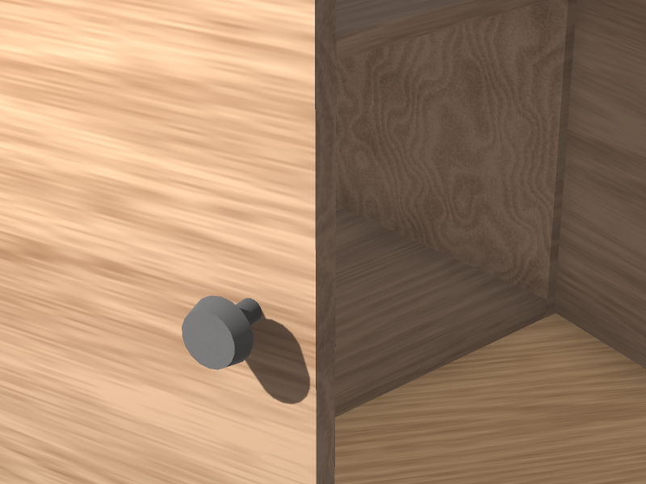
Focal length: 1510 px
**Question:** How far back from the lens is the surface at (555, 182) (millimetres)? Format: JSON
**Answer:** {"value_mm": 1053}

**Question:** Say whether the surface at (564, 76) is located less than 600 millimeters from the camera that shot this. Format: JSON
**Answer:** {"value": false}

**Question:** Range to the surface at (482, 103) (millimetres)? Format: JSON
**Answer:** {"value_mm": 1085}

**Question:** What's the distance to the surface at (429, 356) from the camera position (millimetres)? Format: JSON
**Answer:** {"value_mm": 1021}

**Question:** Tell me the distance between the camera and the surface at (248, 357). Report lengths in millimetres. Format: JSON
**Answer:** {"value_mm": 584}

